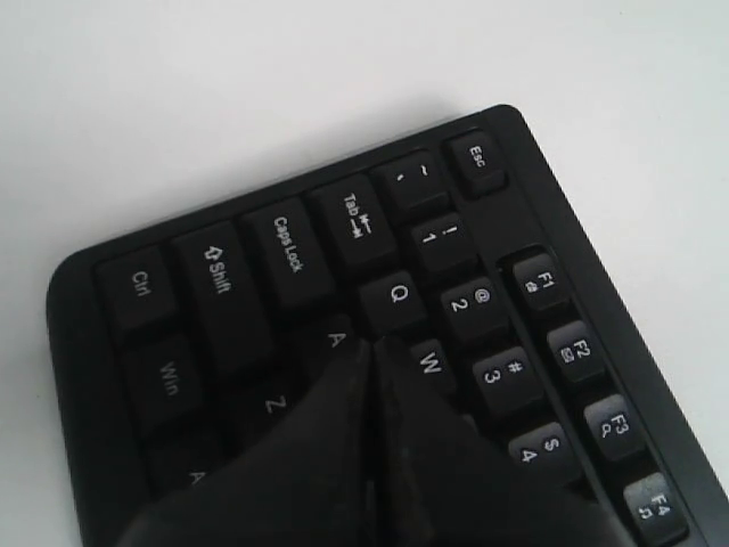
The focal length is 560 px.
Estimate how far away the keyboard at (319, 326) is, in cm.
14.3
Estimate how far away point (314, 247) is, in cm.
14.6
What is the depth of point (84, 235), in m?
0.162
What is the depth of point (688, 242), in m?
0.177
